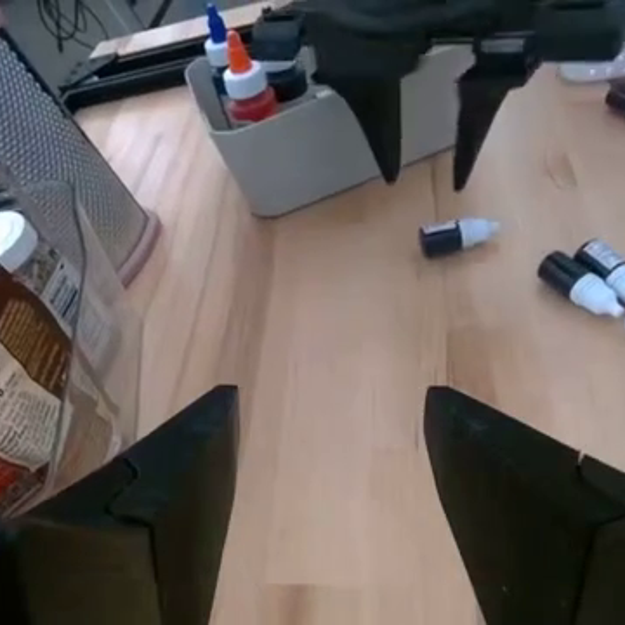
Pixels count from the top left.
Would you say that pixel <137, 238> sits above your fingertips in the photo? Yes.
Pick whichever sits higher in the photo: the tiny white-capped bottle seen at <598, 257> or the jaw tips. The tiny white-capped bottle seen at <598, 257>.
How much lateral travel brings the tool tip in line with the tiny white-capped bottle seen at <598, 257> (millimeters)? Right 156 millimeters.
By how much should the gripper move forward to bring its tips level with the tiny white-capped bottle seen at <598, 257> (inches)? 7.6 inches.
